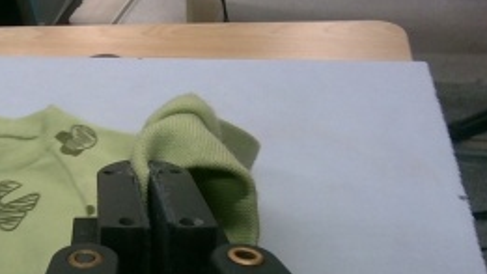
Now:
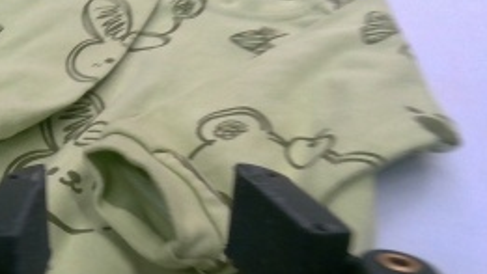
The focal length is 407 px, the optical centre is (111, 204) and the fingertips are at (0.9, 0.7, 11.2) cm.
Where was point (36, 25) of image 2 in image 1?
out of view
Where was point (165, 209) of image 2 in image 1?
out of view
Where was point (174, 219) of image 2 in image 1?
out of view
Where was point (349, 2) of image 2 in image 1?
[79, 135]
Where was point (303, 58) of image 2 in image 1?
[30, 212]
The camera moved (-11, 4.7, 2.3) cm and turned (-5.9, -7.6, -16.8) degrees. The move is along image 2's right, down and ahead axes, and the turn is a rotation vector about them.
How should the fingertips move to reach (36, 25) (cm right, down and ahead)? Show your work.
Same point in image 1: out of view, so can't triangulate
Depth by eye ≈ 23.1 cm
Right of the camera = (x - centre x) · depth / focal length = (36 - 111) · 23.1 / 407 = -4.3 cm
Down from the camera = (y - centre y) · depth / focal length = (25 - 204) · 23.1 / 407 = -10.2 cm
From the fingertips = (right, down, depth) - fingertips = (-4.3, -10.2, 23.1) - (0.9, 0.7, 11.2) = (-5.2, -10.9, 11.9) cm
Would closing now pinch that exact spot? no
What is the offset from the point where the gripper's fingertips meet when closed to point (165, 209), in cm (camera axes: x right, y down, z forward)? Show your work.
Same point in image 1: out of view, so can't triangulate
Depth by eye ≈ 13.5 cm
Right of the camera = (x - centre x) · depth / focal length = (165 - 111) · 13.5 / 407 = 1.8 cm
Down from the camera = (y - centre y) · depth / focal length = (209 - 204) · 13.5 / 407 = 0.2 cm
From the fingertips = (right, down, depth) - fingertips = (1.8, 0.2, 13.5) - (0.9, 0.7, 11.2) = (0.9, -0.5, 2.3) cm
Would closing now pinch that exact spot? no
